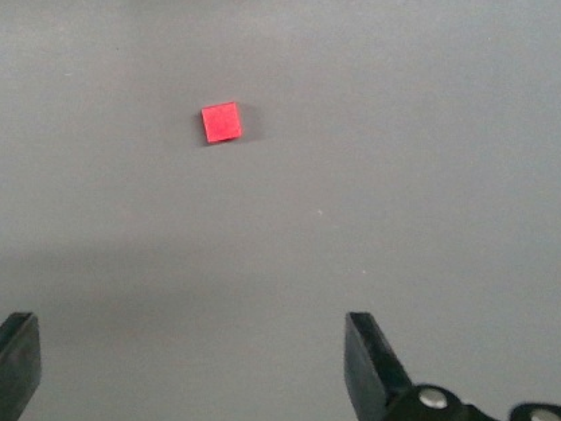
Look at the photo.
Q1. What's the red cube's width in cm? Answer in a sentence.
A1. The span of the red cube from edge to edge is 3.6 centimetres.

